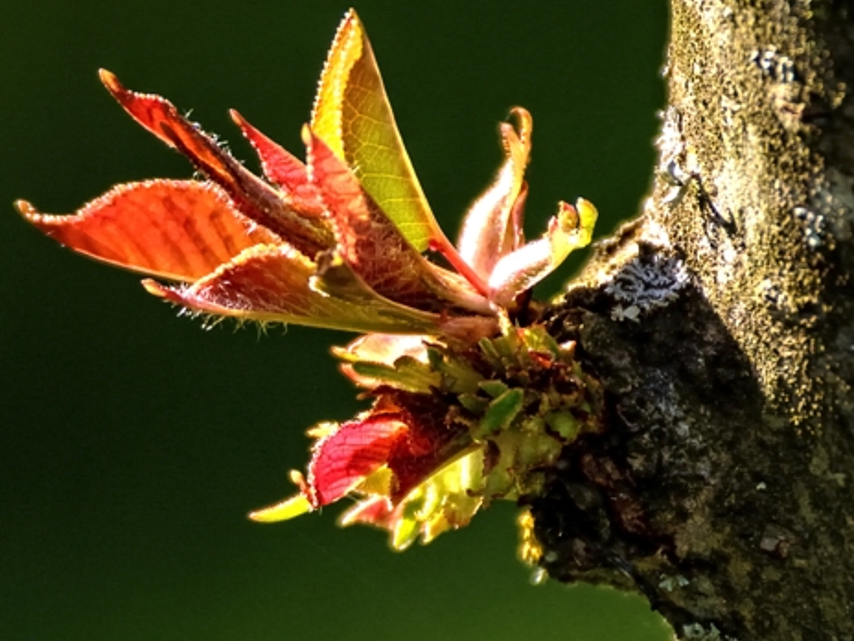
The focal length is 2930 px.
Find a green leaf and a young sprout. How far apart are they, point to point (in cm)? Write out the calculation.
Green leaf: at (369, 133), depth ≈ 21.7 cm
Young sprout: at (374, 288), depth ≈ 21.2 cm
Gap across the image ≈ 1.1 cm
Depth gap = 21.7 - 21.2 = 0.5 cm
Straight-line distance = sqrt(gap across the image^2 + depth gap^2) = sqrt(1.1^2 + 0.5^2) = 1.2 cm
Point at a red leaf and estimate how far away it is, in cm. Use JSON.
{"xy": [291, 295], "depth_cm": 21.4}
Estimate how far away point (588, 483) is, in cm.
21.7
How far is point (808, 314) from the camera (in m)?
0.196
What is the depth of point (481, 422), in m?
0.216
